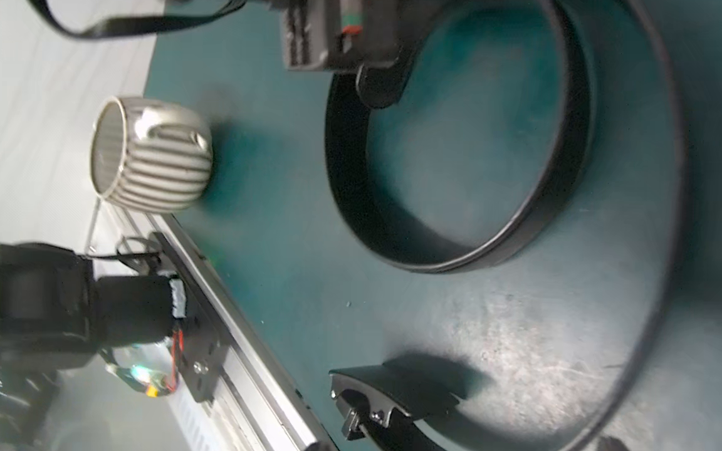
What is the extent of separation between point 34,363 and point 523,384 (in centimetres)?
37.7

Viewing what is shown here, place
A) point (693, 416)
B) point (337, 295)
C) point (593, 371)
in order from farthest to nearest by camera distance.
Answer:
point (337, 295), point (593, 371), point (693, 416)

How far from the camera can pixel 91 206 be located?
0.741 m

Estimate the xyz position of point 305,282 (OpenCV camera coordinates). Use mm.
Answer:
(-38, 40, 333)

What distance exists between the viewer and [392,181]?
277 millimetres

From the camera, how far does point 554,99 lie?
0.661ft

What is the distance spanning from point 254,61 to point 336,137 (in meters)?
0.177

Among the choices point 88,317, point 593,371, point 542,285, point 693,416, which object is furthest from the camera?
point 88,317

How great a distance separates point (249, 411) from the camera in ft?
1.199

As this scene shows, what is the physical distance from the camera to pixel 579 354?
0.181m

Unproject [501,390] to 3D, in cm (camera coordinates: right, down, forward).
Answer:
(7.3, 8.0, 20.8)

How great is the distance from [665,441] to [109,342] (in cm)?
42.7

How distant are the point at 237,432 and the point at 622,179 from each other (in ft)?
1.122

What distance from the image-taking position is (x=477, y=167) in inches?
9.10

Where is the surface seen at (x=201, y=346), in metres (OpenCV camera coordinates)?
(-0.137, 0.102, 0.414)

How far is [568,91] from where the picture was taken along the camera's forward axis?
170 mm

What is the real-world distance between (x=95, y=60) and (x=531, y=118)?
62.5 centimetres

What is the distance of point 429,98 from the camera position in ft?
0.856

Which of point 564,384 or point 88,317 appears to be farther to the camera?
point 88,317

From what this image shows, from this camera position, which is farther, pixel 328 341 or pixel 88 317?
pixel 88 317

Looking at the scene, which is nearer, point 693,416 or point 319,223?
point 693,416

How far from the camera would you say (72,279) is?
39.2cm

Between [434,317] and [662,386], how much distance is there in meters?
0.121
